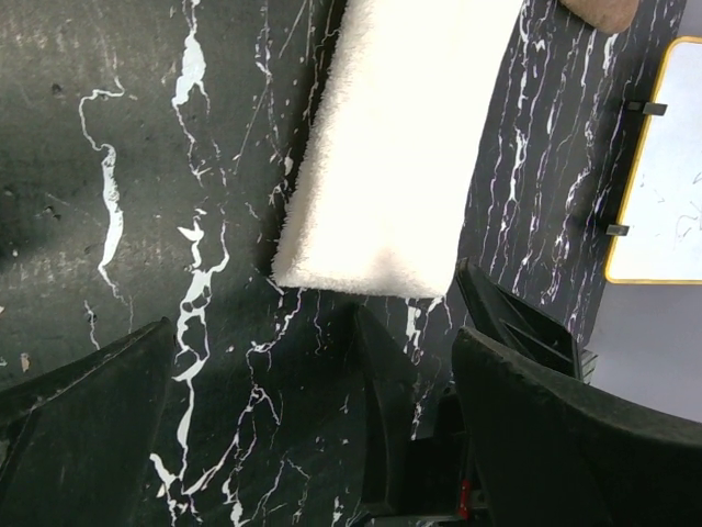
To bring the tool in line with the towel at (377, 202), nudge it right.
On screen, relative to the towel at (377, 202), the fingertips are lower.
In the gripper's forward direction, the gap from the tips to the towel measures 12 cm.
